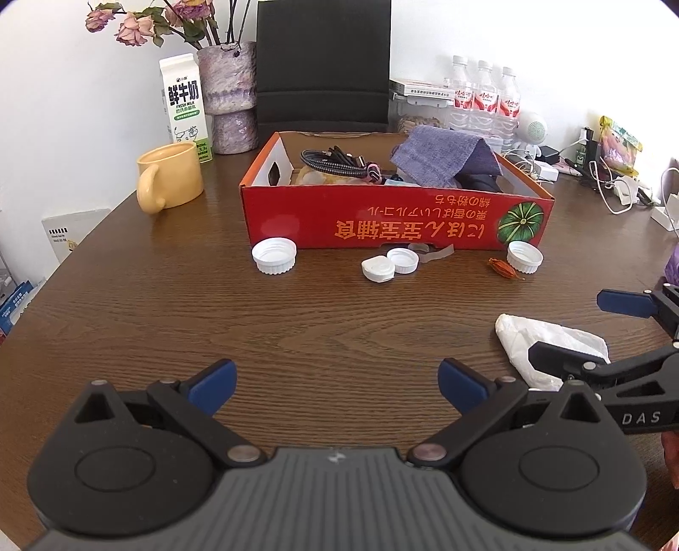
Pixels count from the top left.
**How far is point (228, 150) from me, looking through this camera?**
approx. 23.3 in

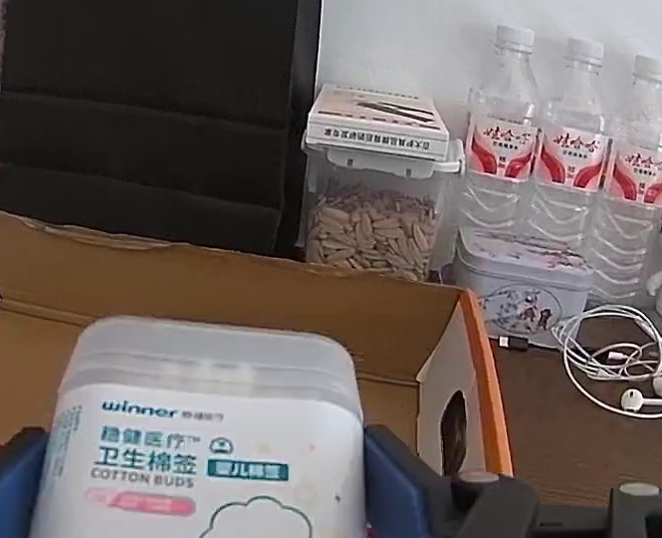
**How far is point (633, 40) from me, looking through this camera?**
approx. 23.2 in

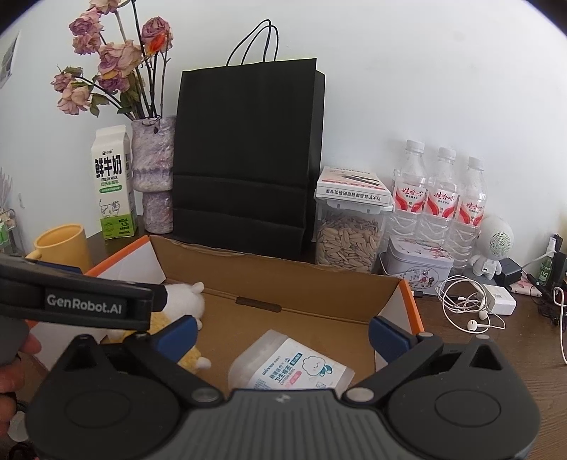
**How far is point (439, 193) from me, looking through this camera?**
approx. 15.0 in

